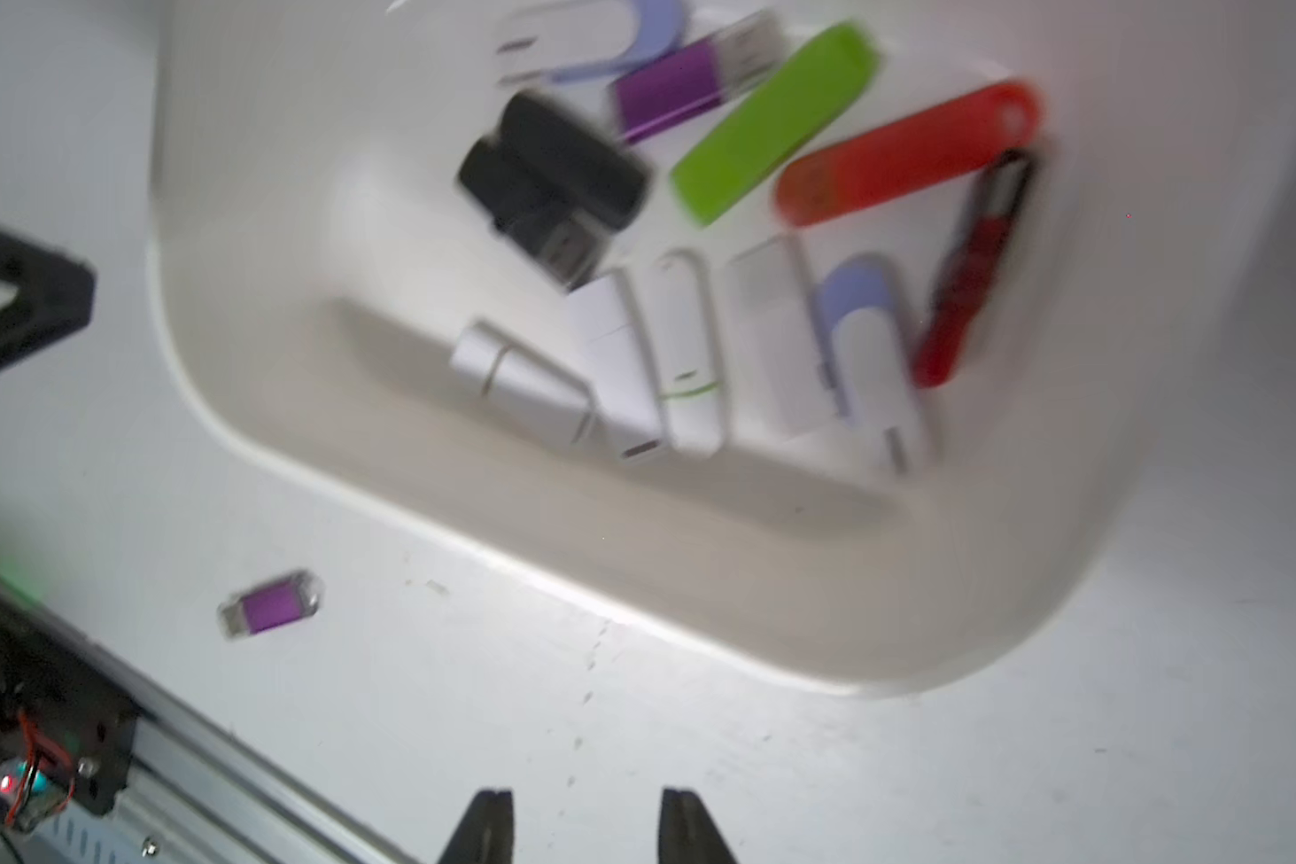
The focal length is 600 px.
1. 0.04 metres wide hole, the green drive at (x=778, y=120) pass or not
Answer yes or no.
Yes.
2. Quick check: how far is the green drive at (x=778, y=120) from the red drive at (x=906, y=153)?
0.035 metres.
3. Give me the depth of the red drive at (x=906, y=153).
0.159 metres.
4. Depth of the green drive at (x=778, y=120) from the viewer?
0.167 metres.
